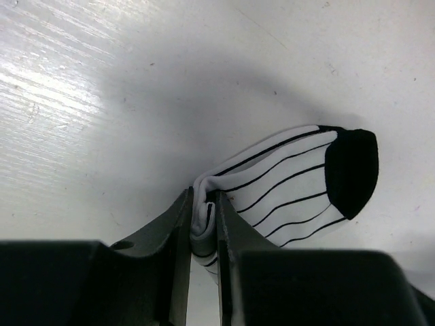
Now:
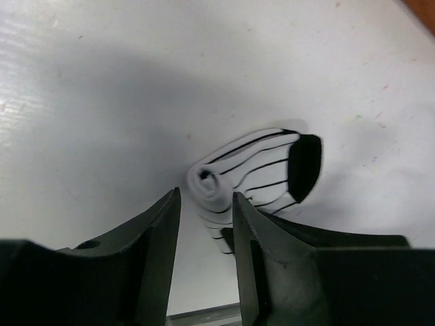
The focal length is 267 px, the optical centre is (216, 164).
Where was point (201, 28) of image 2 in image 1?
[279, 65]
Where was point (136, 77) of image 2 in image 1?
[200, 109]
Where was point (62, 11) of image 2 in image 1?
[139, 37]
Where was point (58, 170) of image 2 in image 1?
[105, 192]
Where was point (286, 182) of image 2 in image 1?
moved
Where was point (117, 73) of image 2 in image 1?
[182, 104]
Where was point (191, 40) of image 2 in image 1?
[266, 76]
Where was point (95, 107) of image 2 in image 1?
[153, 135]
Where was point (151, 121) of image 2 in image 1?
[207, 156]
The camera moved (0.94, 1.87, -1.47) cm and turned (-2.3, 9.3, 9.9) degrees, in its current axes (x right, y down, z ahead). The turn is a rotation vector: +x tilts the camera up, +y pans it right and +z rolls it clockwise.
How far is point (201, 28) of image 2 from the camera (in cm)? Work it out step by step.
In image 1: (279, 65)
Lens distortion: small
Without the rotation = (279, 65) rotated by (2.3, -9.3, -9.9) degrees = (217, 49)
Shift in y = 49 - 28 = 21 px
Pixels from centre = 49 - 164 = -115 px
Depth = (focal length * move down - pixels from centre * move ahead) / shift = (267 * 1.87 - (-115) * (-1.47)) / 21 = (499.29 - 169.05) / 21 = 330.24 / 21 = 15.7 cm
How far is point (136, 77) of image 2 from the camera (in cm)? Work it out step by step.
In image 1: (200, 109)
Lens distortion: small
Without the rotation = (200, 109) rotated by (2.3, -9.3, -9.9) degrees = (145, 104)
Shift in y = 104 - 77 = 27 px
Pixels from centre = 104 - 164 = -60 px
Depth = (focal length * move down - pixels from centre * move ahead) / shift = (267 * 1.87 - (-60) * (-1.47)) / 27 = (499.29 - 88.2) / 27 = 411.09 / 27 = 15.2 cm
